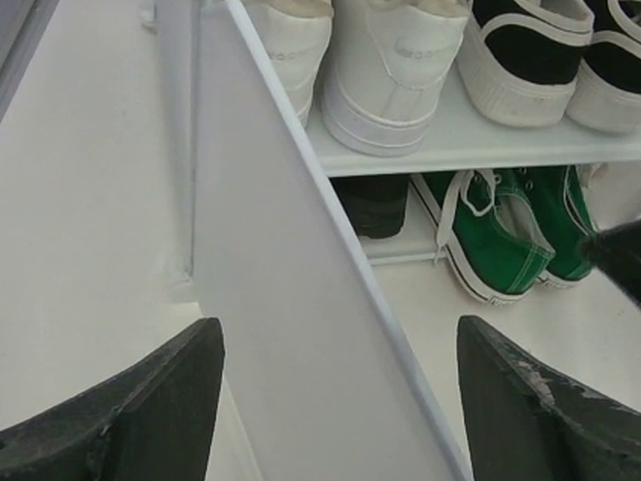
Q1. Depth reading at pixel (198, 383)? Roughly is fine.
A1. 0.12 m.

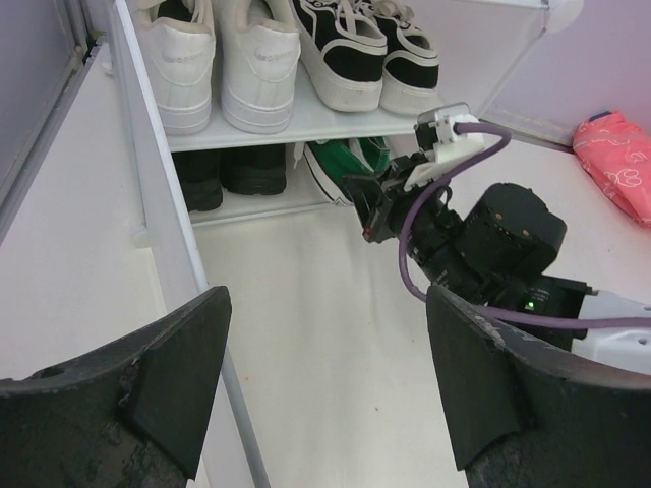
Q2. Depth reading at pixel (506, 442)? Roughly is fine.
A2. 0.08 m.

